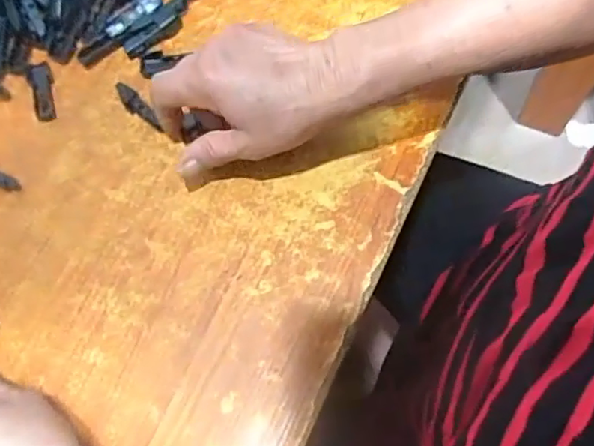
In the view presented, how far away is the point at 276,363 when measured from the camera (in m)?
0.37

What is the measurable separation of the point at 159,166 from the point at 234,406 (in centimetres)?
18.4

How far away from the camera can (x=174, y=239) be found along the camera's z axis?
0.41 metres

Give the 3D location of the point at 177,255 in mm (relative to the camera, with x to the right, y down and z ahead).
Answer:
(-84, 23, 408)

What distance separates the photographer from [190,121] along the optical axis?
0.42 meters

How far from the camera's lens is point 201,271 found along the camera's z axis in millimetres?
402

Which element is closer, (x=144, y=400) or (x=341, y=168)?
(x=144, y=400)

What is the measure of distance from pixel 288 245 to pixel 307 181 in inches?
1.96

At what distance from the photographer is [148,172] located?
0.43 m

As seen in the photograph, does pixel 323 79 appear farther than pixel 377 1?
No

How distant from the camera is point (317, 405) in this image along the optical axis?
365 millimetres

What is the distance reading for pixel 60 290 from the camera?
0.41 meters

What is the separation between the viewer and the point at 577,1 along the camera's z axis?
1.062 ft

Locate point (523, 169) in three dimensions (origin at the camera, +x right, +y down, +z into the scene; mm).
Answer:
(415, -97, 1078)

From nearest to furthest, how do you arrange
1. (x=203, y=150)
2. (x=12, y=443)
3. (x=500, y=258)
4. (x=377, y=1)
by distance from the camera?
(x=12, y=443)
(x=500, y=258)
(x=203, y=150)
(x=377, y=1)

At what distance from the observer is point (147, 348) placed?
15.11 inches

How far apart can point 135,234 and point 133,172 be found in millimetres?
49

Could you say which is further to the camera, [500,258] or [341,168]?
[341,168]

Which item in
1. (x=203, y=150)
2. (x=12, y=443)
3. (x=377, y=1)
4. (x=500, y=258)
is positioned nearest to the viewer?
(x=12, y=443)

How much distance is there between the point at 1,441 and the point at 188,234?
0.17m

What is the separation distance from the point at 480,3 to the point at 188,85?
0.583 feet

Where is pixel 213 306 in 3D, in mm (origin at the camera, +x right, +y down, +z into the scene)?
(-56, 56, 391)

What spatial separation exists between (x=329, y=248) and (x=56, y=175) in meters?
0.21
